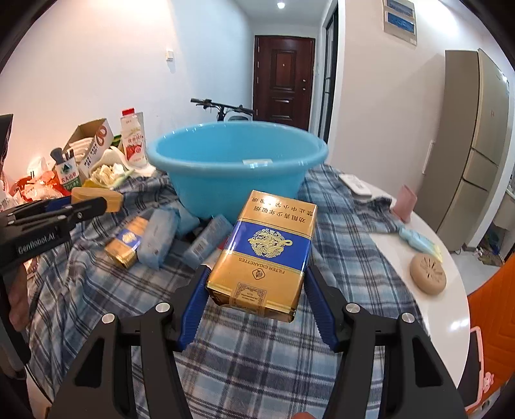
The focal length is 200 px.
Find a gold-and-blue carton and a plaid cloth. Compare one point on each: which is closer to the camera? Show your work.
Gold-and-blue carton: at (256, 275), depth ≈ 10.6 cm
Plaid cloth: at (245, 365), depth ≈ 14.9 cm
Compare the depths: 10.6 < 14.9
Closer: gold-and-blue carton
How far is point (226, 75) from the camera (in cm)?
202.2
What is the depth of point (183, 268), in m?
0.244
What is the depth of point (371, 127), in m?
1.250
